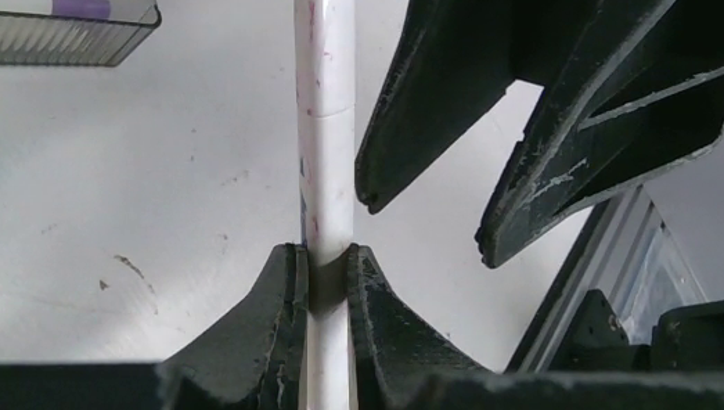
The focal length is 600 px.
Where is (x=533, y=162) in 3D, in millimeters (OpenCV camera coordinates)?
(37, -9, 131)

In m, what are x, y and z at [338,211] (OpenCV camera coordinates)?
(-0.005, 0.001, 0.135)

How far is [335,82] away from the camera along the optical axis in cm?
12.2

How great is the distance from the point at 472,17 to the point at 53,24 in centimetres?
18.9

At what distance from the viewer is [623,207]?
2.250 ft

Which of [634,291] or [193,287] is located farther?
[634,291]

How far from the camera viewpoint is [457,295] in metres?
0.455

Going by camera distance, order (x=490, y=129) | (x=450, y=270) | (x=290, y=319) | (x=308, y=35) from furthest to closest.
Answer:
(x=490, y=129) > (x=450, y=270) > (x=308, y=35) > (x=290, y=319)

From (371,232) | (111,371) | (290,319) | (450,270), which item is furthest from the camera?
(450,270)

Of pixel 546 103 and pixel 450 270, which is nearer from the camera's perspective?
pixel 546 103

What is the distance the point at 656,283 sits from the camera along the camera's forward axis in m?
0.687

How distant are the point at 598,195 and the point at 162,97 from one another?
25.3cm

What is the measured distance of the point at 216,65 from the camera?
1.181 feet

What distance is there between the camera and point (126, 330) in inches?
11.27

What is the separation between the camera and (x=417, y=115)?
0.156m

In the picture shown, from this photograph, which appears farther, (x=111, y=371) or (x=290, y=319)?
(x=290, y=319)

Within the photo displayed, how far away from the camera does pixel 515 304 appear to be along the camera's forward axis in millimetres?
500

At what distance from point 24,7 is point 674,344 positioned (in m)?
0.464

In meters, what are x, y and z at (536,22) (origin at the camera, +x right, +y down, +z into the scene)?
(0.053, -0.055, 0.182)

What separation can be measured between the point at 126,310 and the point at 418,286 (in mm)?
209

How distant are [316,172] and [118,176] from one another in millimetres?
207

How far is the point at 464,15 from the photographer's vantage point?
0.512 ft

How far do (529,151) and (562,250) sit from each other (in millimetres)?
468
